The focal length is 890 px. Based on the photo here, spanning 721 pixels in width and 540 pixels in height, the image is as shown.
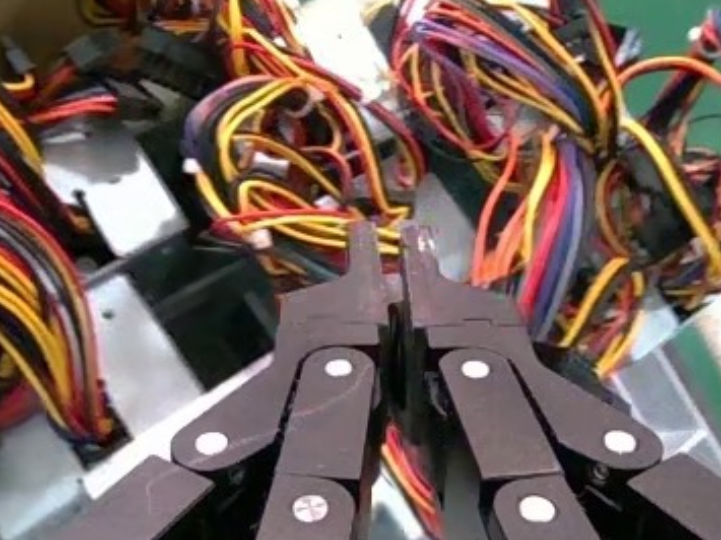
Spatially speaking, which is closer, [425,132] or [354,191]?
[354,191]

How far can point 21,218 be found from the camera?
0.265 meters

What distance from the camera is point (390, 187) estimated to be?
328mm

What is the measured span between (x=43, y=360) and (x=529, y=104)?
21.0 cm

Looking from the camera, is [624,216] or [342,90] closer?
[342,90]

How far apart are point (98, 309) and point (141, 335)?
0.060 ft

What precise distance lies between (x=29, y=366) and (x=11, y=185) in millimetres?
60

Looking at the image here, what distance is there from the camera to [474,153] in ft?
1.191

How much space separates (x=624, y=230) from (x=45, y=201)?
0.241 m

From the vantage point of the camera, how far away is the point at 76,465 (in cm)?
30.5

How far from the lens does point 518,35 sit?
34.0 cm

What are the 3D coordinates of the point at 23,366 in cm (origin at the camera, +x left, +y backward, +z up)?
(10.4, -27.1, -3.0)

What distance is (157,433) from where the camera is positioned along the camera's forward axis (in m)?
0.318

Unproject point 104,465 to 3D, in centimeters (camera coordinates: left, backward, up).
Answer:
(8.9, -30.6, -6.8)

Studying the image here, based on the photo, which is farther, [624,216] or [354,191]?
[624,216]

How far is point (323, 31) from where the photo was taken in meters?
0.398

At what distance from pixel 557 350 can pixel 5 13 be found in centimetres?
26.6

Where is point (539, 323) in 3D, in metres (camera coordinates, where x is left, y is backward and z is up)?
(-0.062, -0.312, -0.019)

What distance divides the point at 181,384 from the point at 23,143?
4.16 inches

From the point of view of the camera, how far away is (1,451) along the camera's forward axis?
0.971 ft

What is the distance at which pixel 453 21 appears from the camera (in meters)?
0.341
